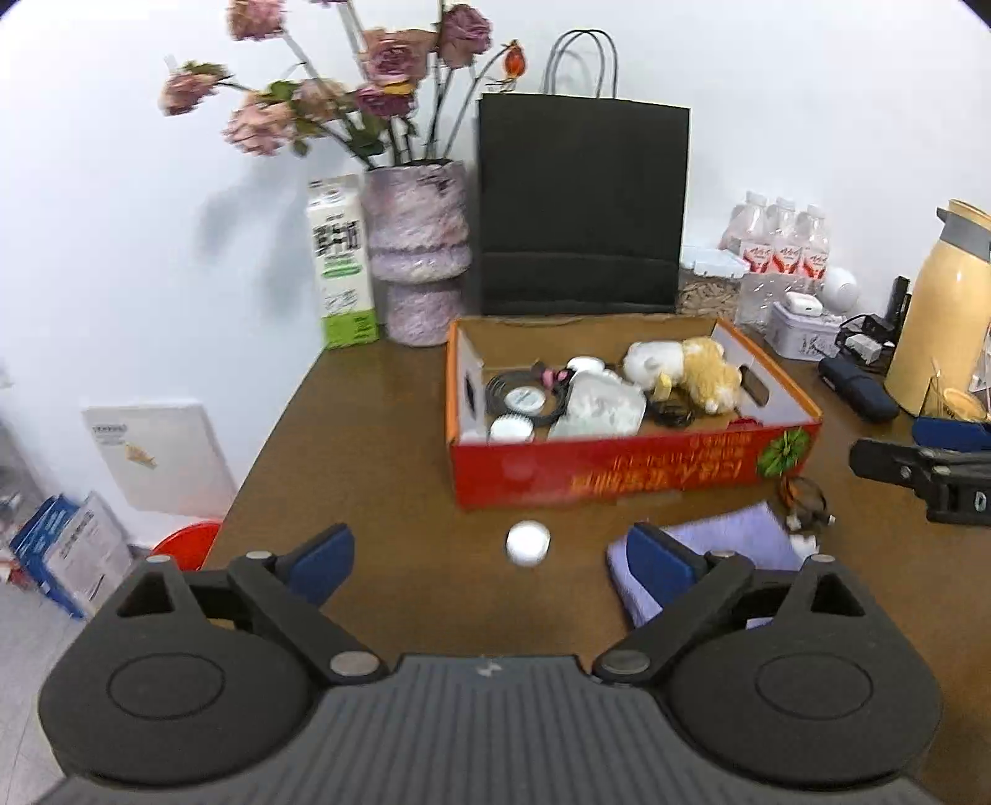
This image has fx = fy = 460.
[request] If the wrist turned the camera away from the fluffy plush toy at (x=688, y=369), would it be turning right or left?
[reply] left
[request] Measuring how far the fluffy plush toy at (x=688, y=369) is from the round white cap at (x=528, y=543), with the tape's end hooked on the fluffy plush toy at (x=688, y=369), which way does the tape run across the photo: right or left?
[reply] left
